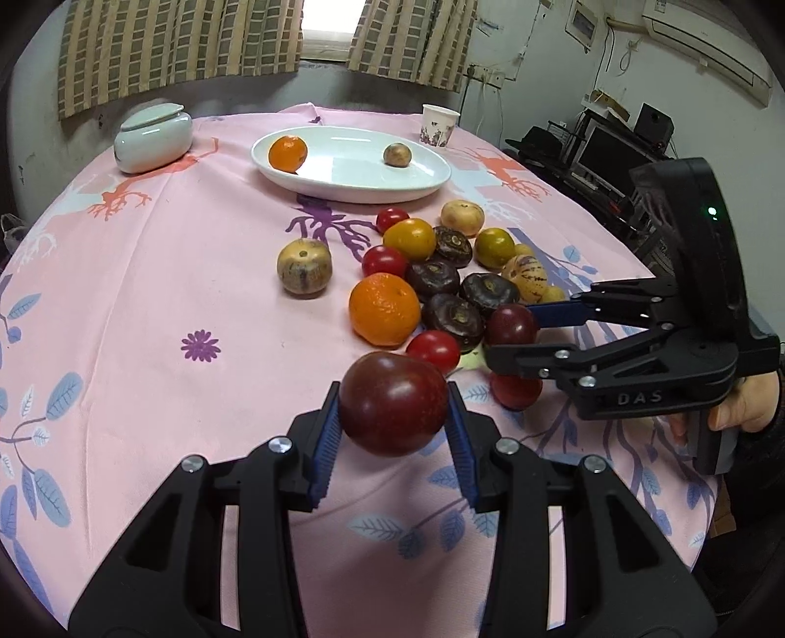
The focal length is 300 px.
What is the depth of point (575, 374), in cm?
11.5
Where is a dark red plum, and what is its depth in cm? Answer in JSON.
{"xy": [393, 410], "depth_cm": 9.0}
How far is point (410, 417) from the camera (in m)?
0.09
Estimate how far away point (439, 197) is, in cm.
36.0
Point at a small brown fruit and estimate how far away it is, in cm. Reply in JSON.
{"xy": [396, 153], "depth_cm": 37.7}
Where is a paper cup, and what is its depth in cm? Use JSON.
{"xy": [440, 125], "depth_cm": 47.2}
